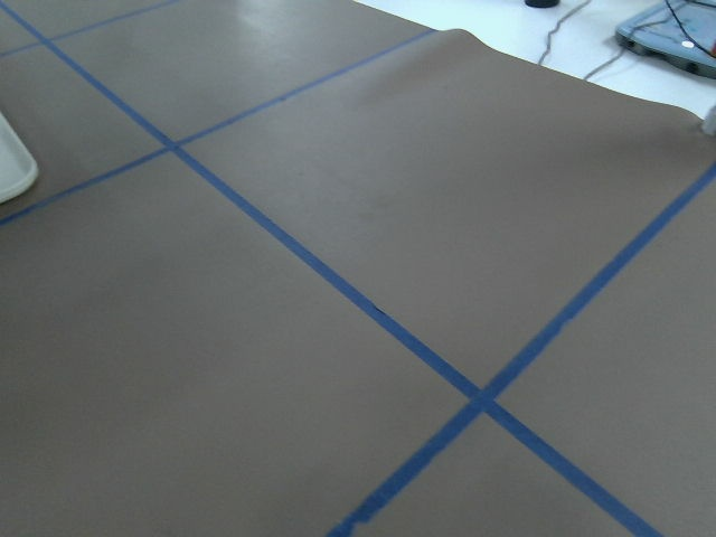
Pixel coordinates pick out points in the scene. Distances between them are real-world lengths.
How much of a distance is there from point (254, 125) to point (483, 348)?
35.5 cm

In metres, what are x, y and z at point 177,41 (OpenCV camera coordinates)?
(-0.256, -0.317, 0.728)

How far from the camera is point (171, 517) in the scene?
0.894 ft

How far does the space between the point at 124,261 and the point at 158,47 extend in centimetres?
43.4

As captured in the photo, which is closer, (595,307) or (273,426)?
(273,426)

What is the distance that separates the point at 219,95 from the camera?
1.994 feet

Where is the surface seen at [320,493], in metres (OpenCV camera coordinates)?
(-0.021, 0.122, 0.278)

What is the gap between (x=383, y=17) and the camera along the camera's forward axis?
2.470 ft

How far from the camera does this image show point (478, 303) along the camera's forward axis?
14.37 inches

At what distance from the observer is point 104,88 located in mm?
635

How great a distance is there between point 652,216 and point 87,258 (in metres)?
0.460

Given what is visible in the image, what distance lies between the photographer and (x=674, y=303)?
0.356 metres

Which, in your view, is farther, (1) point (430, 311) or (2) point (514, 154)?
(2) point (514, 154)

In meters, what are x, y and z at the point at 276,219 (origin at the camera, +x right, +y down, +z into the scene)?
(-0.070, -0.040, 0.442)

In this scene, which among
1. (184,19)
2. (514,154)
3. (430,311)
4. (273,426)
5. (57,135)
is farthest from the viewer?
(184,19)

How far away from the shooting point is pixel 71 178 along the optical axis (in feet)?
1.646

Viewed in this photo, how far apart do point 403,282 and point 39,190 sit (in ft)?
1.191

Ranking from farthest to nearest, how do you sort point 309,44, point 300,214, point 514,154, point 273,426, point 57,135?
1. point 309,44
2. point 57,135
3. point 514,154
4. point 300,214
5. point 273,426

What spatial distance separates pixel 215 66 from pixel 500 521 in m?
0.613

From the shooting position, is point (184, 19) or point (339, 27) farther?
point (184, 19)

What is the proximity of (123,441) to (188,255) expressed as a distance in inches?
6.20

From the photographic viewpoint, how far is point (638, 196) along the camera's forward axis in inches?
17.22

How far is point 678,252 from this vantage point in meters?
0.390
